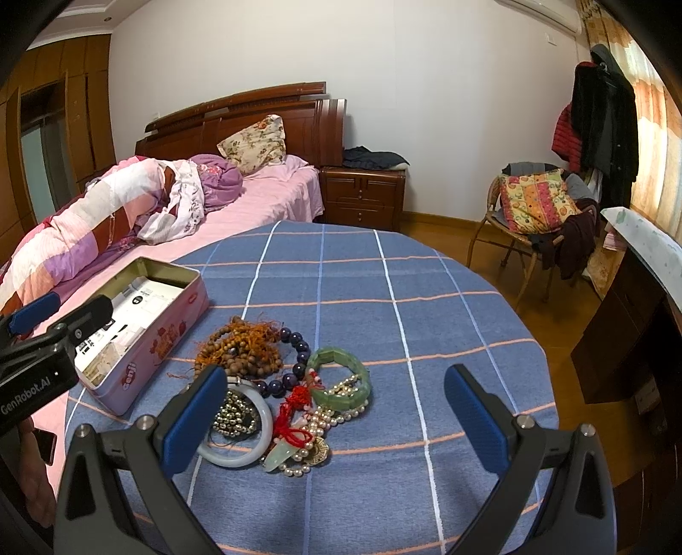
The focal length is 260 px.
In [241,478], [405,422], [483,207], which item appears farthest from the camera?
[483,207]

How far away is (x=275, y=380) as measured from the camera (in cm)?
21.9

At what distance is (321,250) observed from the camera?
406 millimetres

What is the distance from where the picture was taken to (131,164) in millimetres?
703

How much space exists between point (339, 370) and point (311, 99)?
6.061ft

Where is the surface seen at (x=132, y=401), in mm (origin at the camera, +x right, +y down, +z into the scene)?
(-208, 114, 194)

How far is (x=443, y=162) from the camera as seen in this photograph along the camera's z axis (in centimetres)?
163.6

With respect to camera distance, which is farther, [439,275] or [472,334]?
[439,275]

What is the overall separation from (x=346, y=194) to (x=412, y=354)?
146.8 cm

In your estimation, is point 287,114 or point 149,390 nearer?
point 149,390

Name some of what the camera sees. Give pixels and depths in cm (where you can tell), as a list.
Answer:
- open pink tin (149,342): 21.8 cm
- dark cabinet (631,333)
- red cord (299,395)
- white bangle (260,443)
- blue checked tablecloth (426,324): 28.0 cm
- green jade bracelet (341,375)

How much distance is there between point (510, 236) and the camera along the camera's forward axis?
95.1 centimetres

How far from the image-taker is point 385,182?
1454 millimetres

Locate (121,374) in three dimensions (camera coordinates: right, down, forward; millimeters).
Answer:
(-205, 80, 182)

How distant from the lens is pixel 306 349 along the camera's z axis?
0.25 meters

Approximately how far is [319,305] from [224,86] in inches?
86.77

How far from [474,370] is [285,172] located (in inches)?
57.73

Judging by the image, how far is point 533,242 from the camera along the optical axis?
872mm
